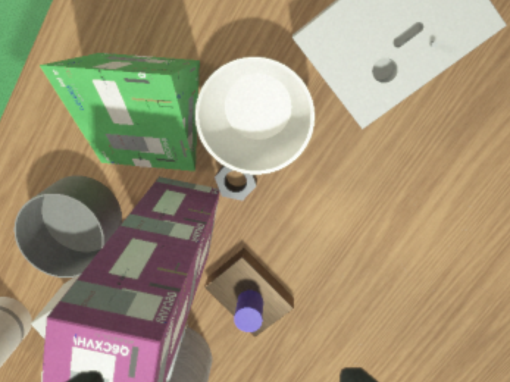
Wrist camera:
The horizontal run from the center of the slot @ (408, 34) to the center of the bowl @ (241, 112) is 13 cm.
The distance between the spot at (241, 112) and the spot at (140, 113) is 9 cm.
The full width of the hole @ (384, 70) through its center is 2 cm.
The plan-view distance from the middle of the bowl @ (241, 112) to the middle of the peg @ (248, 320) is 18 cm.
